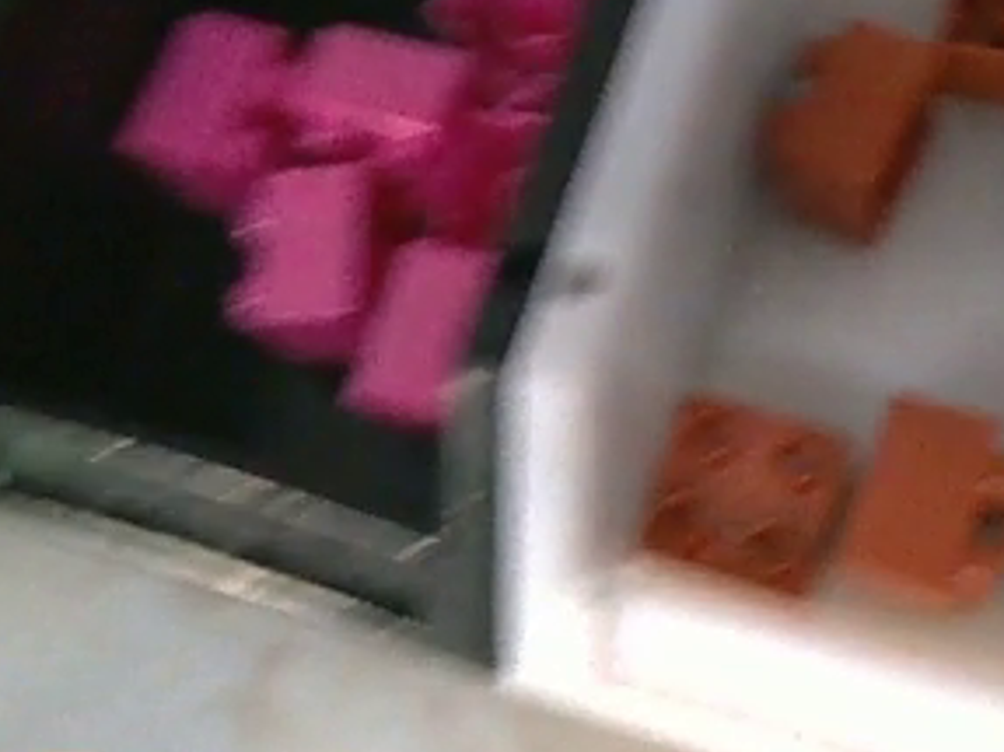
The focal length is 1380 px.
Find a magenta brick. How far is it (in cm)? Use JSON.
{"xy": [299, 295], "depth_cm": 25.6}
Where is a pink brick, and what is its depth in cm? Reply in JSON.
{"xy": [439, 285], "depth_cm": 25.3}
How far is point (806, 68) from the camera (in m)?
0.265
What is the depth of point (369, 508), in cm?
23.0
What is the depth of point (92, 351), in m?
0.277
